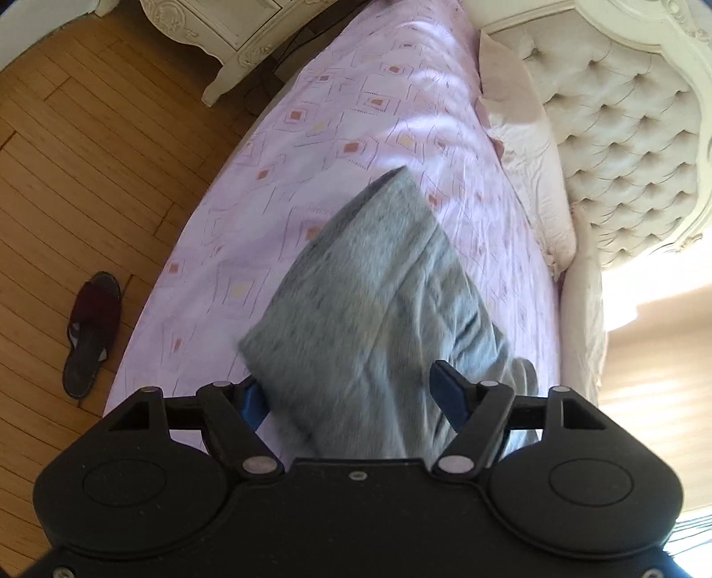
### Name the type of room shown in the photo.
a bedroom

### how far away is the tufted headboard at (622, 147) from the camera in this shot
74.5 cm.

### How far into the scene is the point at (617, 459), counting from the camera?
5.1 cm.

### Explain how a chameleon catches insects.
A chameleon catches insects by shooting out its long, sticky tongue.

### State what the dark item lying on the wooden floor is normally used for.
wearing on a foot indoors

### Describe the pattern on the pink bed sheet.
It has nested diamond shapes with small colored squares in their centers.

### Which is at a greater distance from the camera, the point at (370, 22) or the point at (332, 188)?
The point at (370, 22).

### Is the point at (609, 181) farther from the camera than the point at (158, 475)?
Yes.

